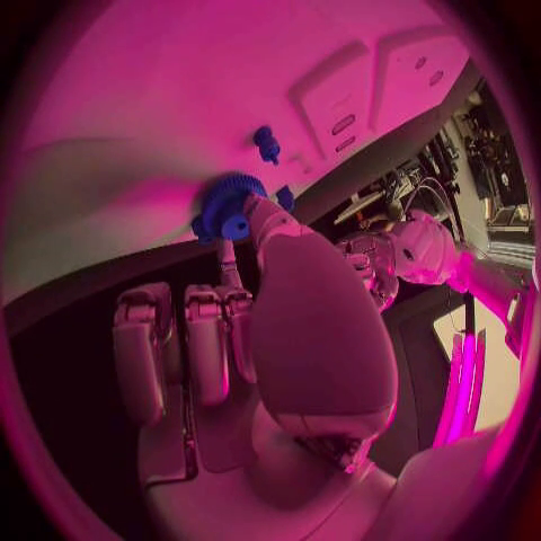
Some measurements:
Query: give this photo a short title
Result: robot hand at work under pink light
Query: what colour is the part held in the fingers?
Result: blue
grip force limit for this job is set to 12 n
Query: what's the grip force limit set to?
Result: 12 n
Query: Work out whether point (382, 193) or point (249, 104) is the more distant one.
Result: Point (382, 193)
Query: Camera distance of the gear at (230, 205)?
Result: Approx. 12.2 centimeters
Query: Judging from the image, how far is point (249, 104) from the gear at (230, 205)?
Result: Approx. 6.9 centimeters
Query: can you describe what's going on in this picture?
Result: a robot hand is pinching a blue toothed gear between its fingers, with another small blue part nearby on a pale surface. the whole view is round and tinted pink, and another robot hand or arm and some cluttered equipment show up on the right.
